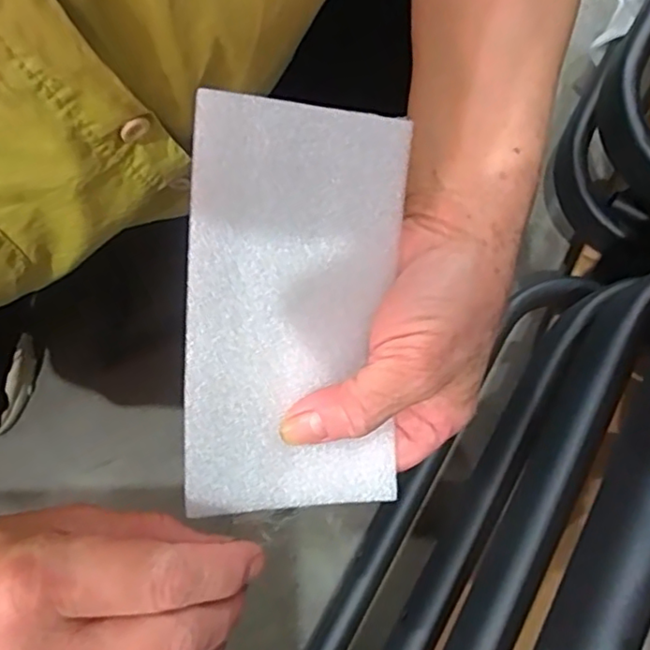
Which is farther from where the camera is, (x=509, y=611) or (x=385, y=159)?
(x=509, y=611)

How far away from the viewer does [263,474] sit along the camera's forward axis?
218 mm

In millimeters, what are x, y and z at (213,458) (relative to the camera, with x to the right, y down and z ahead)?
(-39, 47, 212)

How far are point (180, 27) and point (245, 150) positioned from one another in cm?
5.9

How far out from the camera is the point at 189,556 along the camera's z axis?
0.183m

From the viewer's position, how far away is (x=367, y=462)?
229 mm

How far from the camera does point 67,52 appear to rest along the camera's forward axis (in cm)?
19.4

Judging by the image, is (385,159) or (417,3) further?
(417,3)

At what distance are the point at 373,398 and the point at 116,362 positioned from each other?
43.2 cm

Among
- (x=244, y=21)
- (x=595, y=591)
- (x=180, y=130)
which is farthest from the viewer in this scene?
(x=180, y=130)

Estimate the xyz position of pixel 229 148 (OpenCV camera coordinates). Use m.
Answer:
(-0.030, -0.056, 0.194)

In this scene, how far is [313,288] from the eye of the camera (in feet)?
0.714

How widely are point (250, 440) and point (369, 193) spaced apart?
0.323 feet

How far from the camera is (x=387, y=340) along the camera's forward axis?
211 millimetres

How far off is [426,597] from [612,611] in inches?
6.77

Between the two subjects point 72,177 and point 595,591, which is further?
point 72,177

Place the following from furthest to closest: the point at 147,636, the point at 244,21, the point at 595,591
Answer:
the point at 244,21
the point at 595,591
the point at 147,636

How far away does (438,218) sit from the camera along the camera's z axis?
0.229 metres

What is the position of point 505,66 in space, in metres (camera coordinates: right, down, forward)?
(0.068, -0.097, 0.229)

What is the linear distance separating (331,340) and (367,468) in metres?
0.051

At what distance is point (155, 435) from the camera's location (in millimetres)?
588

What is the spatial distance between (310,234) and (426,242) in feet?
0.154

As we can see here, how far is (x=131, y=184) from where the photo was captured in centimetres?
26.1
